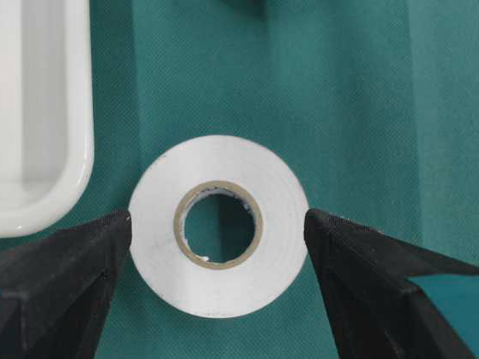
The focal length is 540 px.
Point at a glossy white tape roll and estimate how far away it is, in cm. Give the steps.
Location: (203, 166)
Endpoints: (219, 136), (219, 317)
Size in the image = 317 - 136 = 181 px
Real size ≈ 7.4 cm
Distance = focal length × real size / size in the image = 540 × 7.4 / 181 = 22.1 cm
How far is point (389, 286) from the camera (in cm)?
10.4
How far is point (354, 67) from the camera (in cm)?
24.9
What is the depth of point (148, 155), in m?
0.25
